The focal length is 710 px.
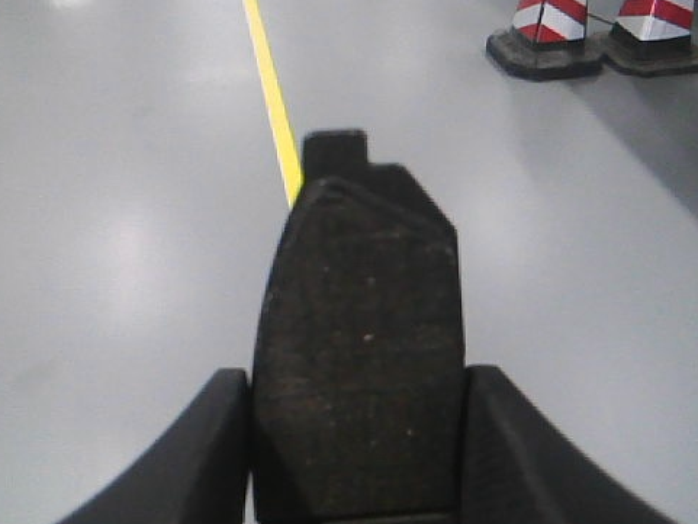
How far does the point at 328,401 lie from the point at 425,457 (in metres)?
0.021

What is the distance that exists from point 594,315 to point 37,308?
117.9cm

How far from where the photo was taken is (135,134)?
7.107ft

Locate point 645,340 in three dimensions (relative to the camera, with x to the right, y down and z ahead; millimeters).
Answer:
(567, 150, 1371)

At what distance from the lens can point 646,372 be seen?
131.3 centimetres

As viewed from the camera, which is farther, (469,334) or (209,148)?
(209,148)

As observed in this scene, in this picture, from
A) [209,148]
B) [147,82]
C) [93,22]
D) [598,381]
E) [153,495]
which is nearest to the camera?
[153,495]

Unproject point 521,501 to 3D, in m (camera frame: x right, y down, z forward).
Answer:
(0.021, 0.029, 0.087)

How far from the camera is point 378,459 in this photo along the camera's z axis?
10.8 centimetres

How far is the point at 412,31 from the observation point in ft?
9.230

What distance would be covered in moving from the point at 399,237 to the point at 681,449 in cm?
123.1

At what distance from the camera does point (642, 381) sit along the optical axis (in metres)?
1.298

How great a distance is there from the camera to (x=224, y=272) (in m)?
1.668

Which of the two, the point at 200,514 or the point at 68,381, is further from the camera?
the point at 68,381

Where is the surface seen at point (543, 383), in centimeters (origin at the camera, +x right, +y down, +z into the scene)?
(35.0, 22.0, 129.1)

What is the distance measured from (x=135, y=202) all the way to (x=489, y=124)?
1098 millimetres

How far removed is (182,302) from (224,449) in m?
1.537

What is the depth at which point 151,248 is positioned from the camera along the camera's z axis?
1732 millimetres

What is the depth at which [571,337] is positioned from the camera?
137.2 cm

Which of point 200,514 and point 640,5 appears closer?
point 200,514

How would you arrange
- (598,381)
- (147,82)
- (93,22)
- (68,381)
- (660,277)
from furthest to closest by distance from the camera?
1. (93,22)
2. (147,82)
3. (660,277)
4. (68,381)
5. (598,381)

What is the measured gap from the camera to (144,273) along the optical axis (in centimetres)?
166.5

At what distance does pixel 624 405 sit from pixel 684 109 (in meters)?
1.428
